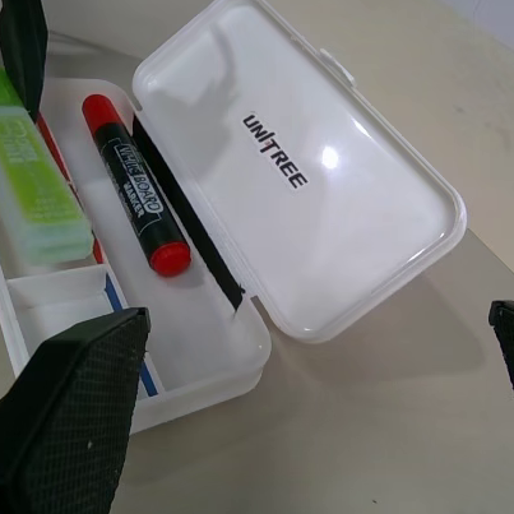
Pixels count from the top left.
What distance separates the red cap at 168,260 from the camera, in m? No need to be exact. Around 0.23 meters.
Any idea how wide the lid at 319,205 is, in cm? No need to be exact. It's about 9 centimeters across.
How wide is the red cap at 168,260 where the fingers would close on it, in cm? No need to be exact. 2 centimeters or so.
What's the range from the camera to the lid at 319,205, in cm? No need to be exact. Maybe 21 centimeters.
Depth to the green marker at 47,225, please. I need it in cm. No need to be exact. About 18 centimeters from the camera.
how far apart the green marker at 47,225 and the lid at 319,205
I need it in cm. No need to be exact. Around 11 centimeters, point to point.
